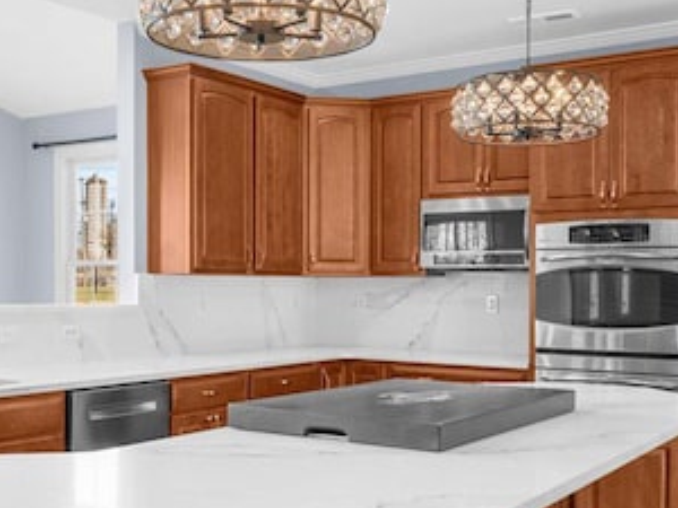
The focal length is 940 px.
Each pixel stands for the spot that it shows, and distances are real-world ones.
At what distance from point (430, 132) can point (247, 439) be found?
339 centimetres

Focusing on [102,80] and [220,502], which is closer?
[220,502]

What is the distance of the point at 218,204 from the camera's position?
4669 mm

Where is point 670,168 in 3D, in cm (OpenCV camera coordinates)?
(152, -39, 445)

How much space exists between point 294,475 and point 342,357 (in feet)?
10.8

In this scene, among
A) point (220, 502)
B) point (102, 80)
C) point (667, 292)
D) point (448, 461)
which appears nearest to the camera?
point (220, 502)

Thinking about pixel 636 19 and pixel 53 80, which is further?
pixel 53 80

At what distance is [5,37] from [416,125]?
3.23 meters

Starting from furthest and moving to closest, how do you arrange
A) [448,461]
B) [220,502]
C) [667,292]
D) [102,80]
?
[102,80]
[667,292]
[448,461]
[220,502]

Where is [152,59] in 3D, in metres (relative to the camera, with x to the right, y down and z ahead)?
(-0.92, -0.96, 4.64)

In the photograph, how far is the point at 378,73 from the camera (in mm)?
5686

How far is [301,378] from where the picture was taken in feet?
15.7

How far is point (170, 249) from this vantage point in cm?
455

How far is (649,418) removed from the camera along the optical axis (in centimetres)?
256

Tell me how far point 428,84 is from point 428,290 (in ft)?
3.96

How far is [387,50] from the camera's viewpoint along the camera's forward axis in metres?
5.34

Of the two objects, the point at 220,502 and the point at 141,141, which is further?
the point at 141,141

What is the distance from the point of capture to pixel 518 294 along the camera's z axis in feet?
17.3

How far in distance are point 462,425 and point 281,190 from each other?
3233 mm

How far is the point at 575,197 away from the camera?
15.4ft

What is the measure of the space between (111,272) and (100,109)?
137 cm

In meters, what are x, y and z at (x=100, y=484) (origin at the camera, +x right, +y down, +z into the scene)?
(-0.43, 0.41, 1.66)

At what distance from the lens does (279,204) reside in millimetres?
5149
